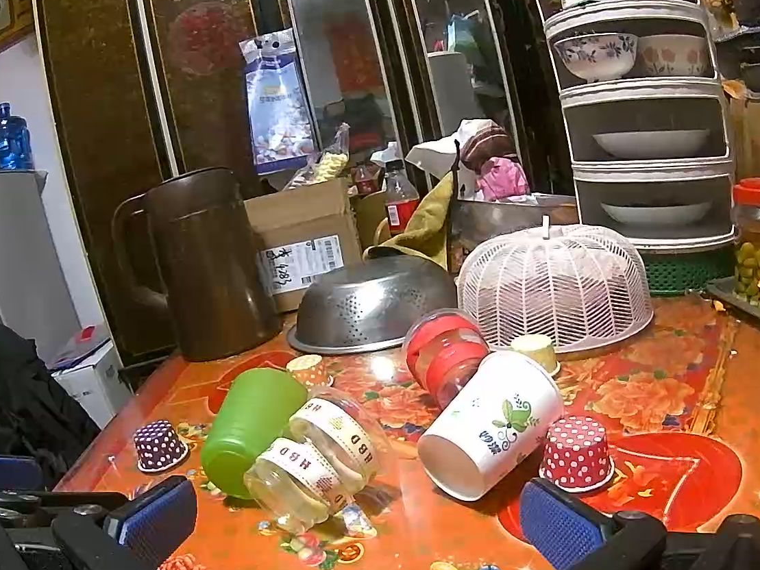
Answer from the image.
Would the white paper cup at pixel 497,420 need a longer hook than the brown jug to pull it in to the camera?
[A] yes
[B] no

B

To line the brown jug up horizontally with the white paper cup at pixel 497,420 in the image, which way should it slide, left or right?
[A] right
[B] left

A

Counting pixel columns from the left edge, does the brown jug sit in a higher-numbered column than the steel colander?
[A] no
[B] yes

A

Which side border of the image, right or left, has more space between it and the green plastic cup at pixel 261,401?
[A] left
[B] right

B

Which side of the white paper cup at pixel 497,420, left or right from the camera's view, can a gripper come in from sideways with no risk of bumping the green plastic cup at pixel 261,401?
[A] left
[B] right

B

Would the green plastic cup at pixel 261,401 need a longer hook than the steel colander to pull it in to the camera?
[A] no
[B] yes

A

